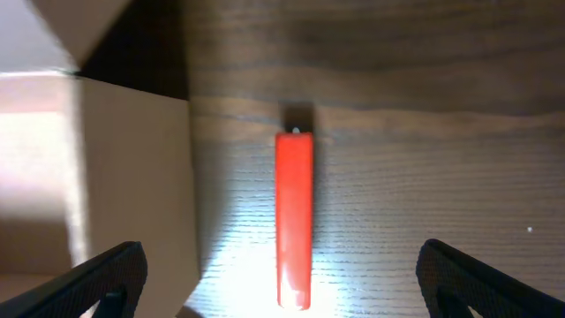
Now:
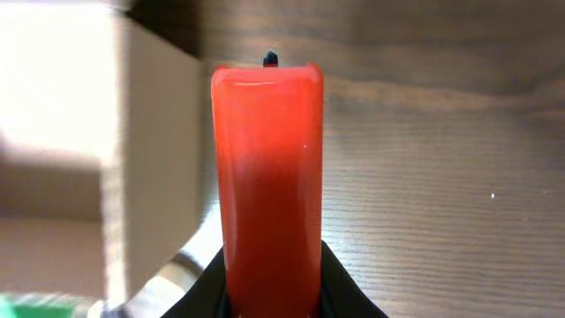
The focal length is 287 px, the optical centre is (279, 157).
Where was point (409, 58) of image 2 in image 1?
[417, 81]
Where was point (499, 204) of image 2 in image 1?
[538, 238]
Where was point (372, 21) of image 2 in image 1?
[372, 43]
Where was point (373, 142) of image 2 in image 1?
[385, 176]
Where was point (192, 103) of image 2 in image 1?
[183, 147]
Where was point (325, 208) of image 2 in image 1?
[337, 251]
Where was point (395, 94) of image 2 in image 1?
[406, 121]
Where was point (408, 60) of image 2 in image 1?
[417, 83]
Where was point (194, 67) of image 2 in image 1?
[183, 108]
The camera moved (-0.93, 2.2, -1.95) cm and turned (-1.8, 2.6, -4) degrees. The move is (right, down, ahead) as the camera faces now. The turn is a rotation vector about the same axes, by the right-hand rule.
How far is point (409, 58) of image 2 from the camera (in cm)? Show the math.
Match in image 1: (417, 81)
Lens distortion: small
Corrected for the turn = (417, 81) rotated by (1.8, -2.6, 4) degrees = (408, 82)
Parallax in y = 82 − 58 = 24 px
Pixels from centre = 82 − 157 = -75 px
Depth = (focal length × move down − pixels from centre × move ahead) / parallax = (287 × 2.2 − (-75) × (-1.95)) / 24 = (631.4 − 146.25) / 24 = 485.15 / 24 = 20.2 cm
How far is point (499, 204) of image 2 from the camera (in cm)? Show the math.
Match in image 1: (538, 238)
Lens distortion: small
Corrected for the turn = (538, 238) rotated by (1.8, -2.6, 4) degrees = (508, 242)
Parallax in y = 242 − 204 = 38 px
Pixels from centre = 242 − 157 = 85 px
Depth = (focal length × move down − pixels from centre × move ahead) / parallax = (287 × 2.2 − 85 × (-1.95)) / 38 = (631.4 − (-165.75)) / 38 = 797.15 / 38 = 21.0 cm
